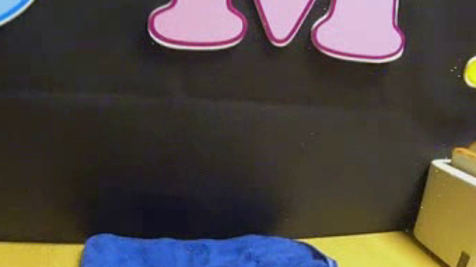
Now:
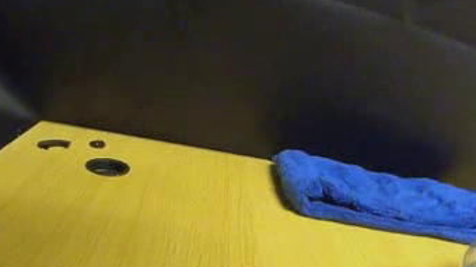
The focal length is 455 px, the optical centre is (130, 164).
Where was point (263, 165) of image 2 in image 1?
[75, 253]
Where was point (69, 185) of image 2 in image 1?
out of view
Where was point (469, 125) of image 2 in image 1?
[280, 180]
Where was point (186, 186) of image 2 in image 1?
out of view
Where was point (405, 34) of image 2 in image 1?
[178, 108]
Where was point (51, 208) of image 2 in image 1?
out of view
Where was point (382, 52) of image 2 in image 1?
[157, 131]
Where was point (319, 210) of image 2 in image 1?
out of view
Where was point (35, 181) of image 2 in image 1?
out of view
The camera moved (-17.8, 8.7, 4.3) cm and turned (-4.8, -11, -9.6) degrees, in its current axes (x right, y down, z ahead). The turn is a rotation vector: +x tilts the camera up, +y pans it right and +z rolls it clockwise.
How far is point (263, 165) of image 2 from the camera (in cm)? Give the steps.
Match in image 1: (75, 253)
Lens distortion: too large to triangulate
Depth ≈ 67.5 cm
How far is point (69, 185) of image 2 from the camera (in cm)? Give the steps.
Match in image 1: out of view, so can't triangulate
Depth ≈ 51.6 cm
